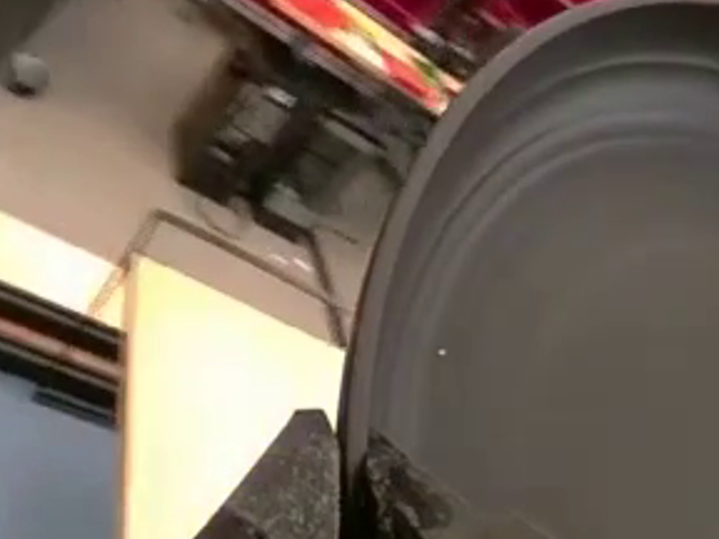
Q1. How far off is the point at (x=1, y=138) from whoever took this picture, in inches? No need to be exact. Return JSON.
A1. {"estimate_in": 88}

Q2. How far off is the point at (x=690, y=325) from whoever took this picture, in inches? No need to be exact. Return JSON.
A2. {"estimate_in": 6}

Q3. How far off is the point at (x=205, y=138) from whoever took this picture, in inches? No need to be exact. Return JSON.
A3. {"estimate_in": 110}

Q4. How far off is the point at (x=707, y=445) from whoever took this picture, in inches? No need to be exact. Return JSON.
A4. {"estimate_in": 6}

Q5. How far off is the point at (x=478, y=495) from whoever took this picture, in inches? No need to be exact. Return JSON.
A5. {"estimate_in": 5}

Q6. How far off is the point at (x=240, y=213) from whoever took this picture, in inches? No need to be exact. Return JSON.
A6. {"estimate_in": 115}

